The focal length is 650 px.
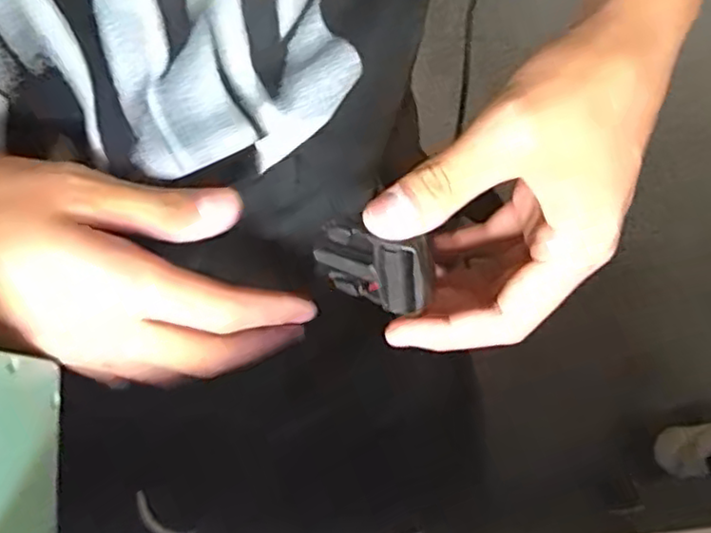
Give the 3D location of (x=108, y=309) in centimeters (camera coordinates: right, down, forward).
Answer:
(-8.9, 1.6, 24.0)

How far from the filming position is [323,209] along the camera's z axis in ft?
1.064

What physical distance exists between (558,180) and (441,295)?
0.232 ft

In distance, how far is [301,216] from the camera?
12.71 inches

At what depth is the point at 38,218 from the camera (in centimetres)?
22.2

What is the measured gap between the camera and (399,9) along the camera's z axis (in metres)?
0.311

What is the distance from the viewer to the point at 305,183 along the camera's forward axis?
1.052 feet

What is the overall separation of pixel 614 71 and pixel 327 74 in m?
0.114

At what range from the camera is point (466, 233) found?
0.311 m

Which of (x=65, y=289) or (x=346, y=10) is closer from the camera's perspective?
(x=65, y=289)

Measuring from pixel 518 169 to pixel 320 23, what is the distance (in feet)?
0.382

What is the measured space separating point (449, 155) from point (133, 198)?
0.381 ft

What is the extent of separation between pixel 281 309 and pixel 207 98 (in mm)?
92

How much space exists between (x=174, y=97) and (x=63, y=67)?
0.041 meters

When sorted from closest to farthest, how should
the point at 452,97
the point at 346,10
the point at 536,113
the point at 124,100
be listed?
the point at 536,113
the point at 124,100
the point at 346,10
the point at 452,97

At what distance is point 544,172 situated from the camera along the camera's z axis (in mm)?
230

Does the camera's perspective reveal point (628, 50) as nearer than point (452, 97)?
Yes

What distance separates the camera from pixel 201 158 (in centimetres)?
26.5

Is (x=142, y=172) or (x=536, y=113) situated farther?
(x=142, y=172)

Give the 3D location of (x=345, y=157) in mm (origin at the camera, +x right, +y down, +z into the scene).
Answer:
(-5, -54, 322)

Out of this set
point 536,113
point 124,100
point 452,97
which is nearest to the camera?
point 536,113

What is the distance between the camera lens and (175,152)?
260 millimetres

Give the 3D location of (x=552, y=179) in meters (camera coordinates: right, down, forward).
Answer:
(0.070, -0.031, 0.230)
